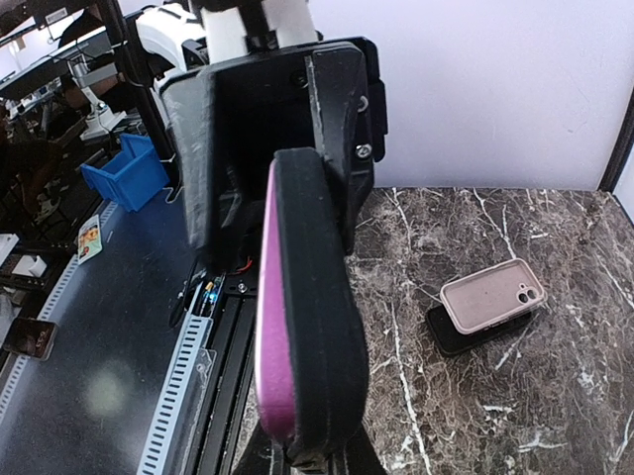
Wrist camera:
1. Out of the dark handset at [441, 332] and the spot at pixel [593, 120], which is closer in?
The dark handset at [441, 332].
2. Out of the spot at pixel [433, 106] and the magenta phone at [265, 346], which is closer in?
The magenta phone at [265, 346].
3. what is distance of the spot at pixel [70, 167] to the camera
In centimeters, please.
~283.7 centimeters.
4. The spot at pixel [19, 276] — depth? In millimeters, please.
~609 millimeters.
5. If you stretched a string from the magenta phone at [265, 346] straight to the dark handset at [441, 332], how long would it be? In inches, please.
~16.4 inches.
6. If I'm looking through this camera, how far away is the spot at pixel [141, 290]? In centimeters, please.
~55.0 centimeters.
